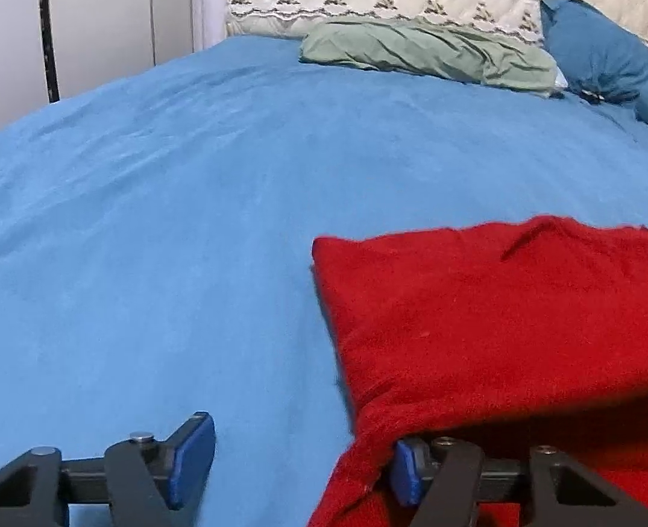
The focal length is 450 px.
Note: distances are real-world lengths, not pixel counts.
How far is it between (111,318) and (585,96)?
1.262 metres

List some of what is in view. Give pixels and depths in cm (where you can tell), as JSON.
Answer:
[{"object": "red knitted garment", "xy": [541, 324]}, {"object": "blue bed", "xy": [88, 265], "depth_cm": 21.7}, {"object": "crumpled green pillow", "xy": [426, 53], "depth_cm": 91.0}, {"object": "blue-sheeted bed", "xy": [118, 234], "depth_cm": 24.4}]

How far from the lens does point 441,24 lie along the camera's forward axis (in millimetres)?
1171

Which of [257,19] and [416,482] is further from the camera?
[257,19]

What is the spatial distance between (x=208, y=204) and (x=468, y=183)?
0.208 meters

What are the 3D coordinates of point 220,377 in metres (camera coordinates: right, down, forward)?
(-0.040, 0.043, 0.164)

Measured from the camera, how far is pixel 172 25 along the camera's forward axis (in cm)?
120.4

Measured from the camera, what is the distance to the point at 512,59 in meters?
0.897

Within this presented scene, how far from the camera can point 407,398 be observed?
5.28 inches

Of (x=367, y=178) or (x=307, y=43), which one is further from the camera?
(x=307, y=43)

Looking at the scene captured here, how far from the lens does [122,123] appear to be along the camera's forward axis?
44.0 cm

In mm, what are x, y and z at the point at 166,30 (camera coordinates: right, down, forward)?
(-460, -725, 1162)

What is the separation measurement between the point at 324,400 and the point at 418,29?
102.0cm

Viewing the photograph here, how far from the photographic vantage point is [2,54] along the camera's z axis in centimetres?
53.8

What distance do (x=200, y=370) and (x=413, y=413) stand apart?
0.087 metres

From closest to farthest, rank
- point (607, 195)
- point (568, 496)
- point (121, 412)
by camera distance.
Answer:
point (568, 496)
point (121, 412)
point (607, 195)

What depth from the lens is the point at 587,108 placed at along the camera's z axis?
86.0 cm

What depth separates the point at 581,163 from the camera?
468mm
